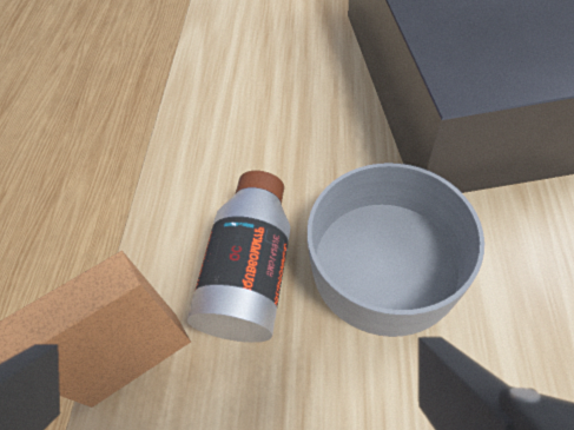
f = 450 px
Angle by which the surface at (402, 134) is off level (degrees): 90
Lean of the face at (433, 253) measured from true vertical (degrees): 90
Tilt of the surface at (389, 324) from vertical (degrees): 2
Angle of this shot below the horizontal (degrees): 58
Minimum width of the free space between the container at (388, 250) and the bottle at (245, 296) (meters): 0.012
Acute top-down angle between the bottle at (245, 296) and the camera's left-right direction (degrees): 81
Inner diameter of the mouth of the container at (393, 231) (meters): 0.088
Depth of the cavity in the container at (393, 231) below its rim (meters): 0.039
